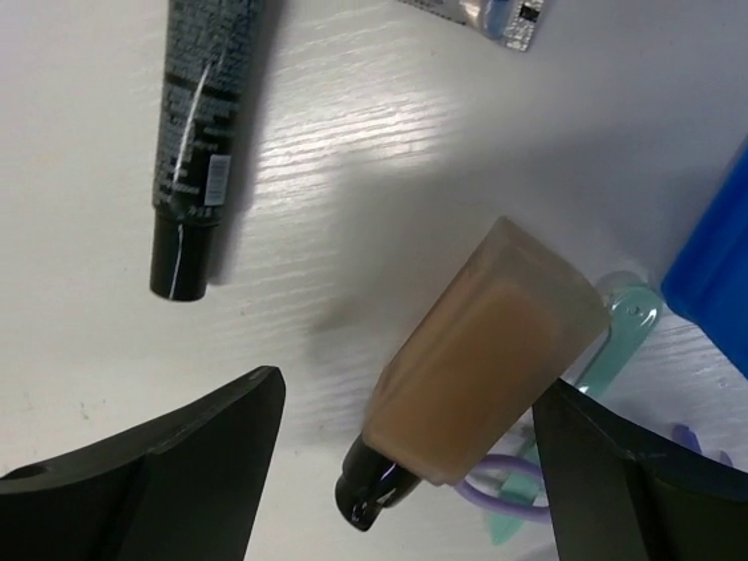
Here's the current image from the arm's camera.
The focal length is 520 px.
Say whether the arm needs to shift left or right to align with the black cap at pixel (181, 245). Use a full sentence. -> To grasp the black cap at pixel (181, 245), the jaws have to slide left.
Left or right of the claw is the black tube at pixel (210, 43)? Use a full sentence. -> To line up with the black tube at pixel (210, 43), the gripper must shift left.
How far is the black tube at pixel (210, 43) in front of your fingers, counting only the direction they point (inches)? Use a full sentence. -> The black tube at pixel (210, 43) lies ahead of the gripper tips, along the gripper axis, by 1.8 in.
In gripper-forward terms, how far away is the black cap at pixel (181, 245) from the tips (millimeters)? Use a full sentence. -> The forward offset of the black cap at pixel (181, 245) from the gripper's fingertips along the tool axis is 23 mm.
